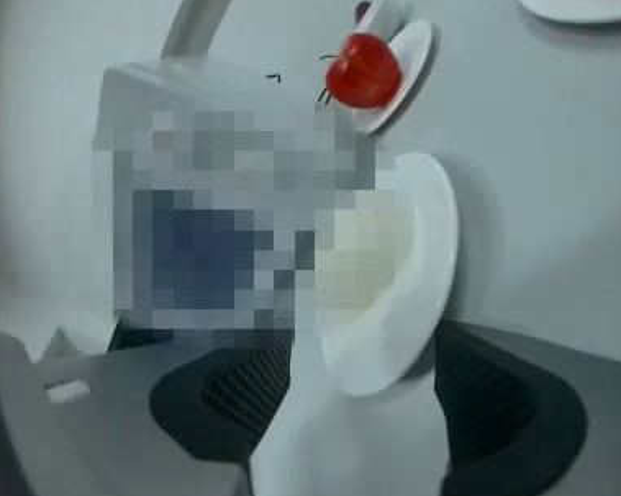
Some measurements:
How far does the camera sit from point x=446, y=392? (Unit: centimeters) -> 8.0cm.
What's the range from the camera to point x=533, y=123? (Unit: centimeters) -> 7.9cm.
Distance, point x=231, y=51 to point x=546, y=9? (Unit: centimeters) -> 136.2cm.
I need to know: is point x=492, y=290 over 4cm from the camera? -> Yes.
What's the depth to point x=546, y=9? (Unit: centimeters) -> 5.1cm.
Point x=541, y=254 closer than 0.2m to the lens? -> Yes.
